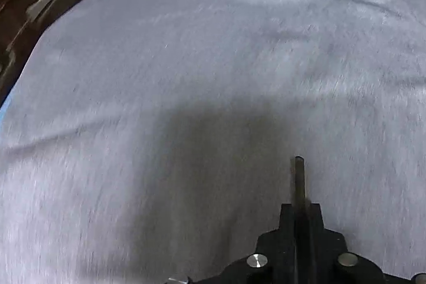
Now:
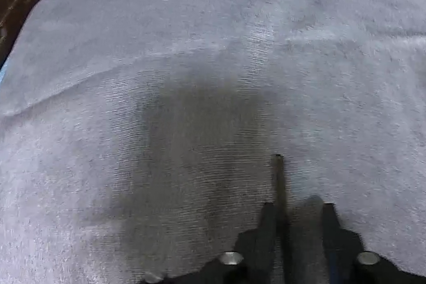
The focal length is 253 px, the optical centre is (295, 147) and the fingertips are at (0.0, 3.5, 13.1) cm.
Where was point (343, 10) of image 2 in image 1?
[357, 56]
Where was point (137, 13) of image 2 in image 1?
[141, 54]
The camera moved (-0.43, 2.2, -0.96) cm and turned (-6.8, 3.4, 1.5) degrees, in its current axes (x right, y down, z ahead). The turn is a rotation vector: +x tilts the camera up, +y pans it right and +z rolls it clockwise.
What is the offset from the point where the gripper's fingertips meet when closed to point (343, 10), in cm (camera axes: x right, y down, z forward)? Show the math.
Match in image 1: (357, 56)
Lens distortion: too large to triangulate
Estimated depth ≈ 19.0 cm
Right of the camera ≈ 4.1 cm
Down from the camera ≈ -11.7 cm
From the fingertips = (right, down, depth) - fingertips = (4.1, -11.7, 19.0) - (0.0, 3.5, 13.1) = (4.1, -15.2, 5.9) cm
Is that point where the fingertips would close? no
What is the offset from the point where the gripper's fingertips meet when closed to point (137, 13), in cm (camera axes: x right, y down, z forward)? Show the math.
Match in image 1: (141, 54)
Lens distortion: too large to triangulate
Estimated depth ≈ 16.3 cm
Right of the camera ≈ -13.6 cm
Down from the camera ≈ -11.5 cm
From the fingertips = (right, down, depth) - fingertips = (-13.6, -11.5, 16.3) - (0.0, 3.5, 13.1) = (-13.6, -15.0, 3.2) cm
Is that point where the fingertips would close? no
